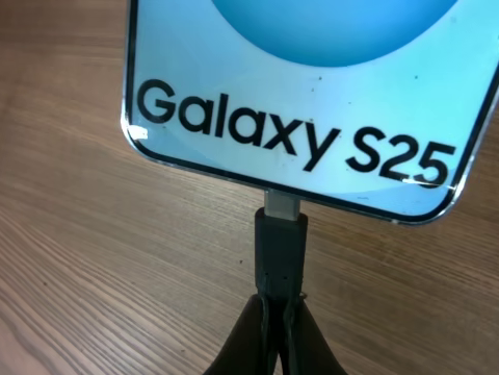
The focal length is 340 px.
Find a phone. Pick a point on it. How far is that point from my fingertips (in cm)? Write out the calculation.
Where the fingertips would meet: pixel (276, 310), depth ≈ 9.5 cm
Phone: pixel (316, 99), depth ≈ 6.5 cm
Ahead = object depth - fingertip depth = 6.5 - 9.5 = -3.0 cm
Right of the fingertips ≈ 0.8 cm
Down from the fingertips ≈ -5.2 cm
Total distance = √(ahead² + right² + down²) = √((-3.0)² + 0.8² + (-5.2)²) = 6.1 cm
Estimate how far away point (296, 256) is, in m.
0.085
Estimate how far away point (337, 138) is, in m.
0.065
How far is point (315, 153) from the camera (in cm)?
6.7
